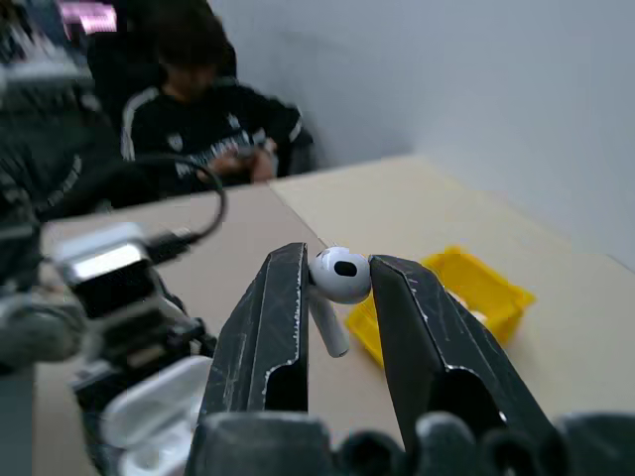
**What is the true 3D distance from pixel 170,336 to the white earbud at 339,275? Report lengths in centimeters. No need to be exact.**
That's roughly 17cm.

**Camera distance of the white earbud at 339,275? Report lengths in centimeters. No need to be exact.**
Somewhere near 10cm.

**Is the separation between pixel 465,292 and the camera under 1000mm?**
yes

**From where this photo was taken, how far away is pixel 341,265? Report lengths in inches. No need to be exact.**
I'd say 4in.

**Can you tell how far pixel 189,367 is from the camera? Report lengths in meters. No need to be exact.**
That's 0.20m.

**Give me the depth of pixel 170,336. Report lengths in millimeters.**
Roughly 235mm.

